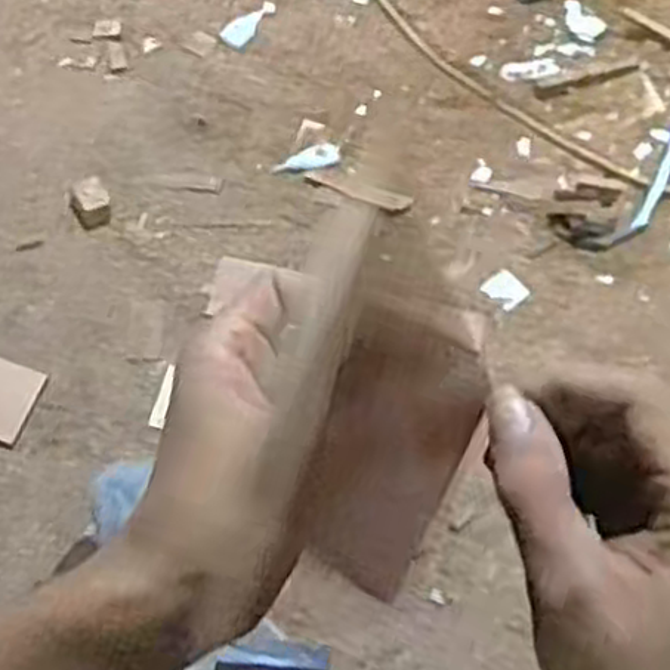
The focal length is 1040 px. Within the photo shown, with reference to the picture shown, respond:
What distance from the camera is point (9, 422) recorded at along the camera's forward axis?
1.047 metres

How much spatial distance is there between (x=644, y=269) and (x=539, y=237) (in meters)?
0.122

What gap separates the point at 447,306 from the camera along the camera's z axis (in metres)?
1.215

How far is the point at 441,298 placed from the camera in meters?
1.221

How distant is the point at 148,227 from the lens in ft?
4.058

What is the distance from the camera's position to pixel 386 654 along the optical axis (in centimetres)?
97.0

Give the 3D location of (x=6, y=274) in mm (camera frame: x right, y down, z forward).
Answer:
(-378, -69, 1166)

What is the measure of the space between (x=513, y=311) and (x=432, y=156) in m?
0.243

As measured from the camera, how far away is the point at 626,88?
138.2 centimetres

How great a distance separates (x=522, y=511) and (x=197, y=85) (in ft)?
3.905

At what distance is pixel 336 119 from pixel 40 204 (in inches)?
16.00

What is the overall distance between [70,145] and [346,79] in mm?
390

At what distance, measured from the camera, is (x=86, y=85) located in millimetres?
1407

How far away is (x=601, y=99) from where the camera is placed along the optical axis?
137.5 cm

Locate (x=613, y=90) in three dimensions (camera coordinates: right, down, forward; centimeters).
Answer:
(35.8, -32.0, 138.1)

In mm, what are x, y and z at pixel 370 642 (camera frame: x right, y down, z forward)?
(28, 272, 974)

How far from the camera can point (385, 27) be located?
1475mm
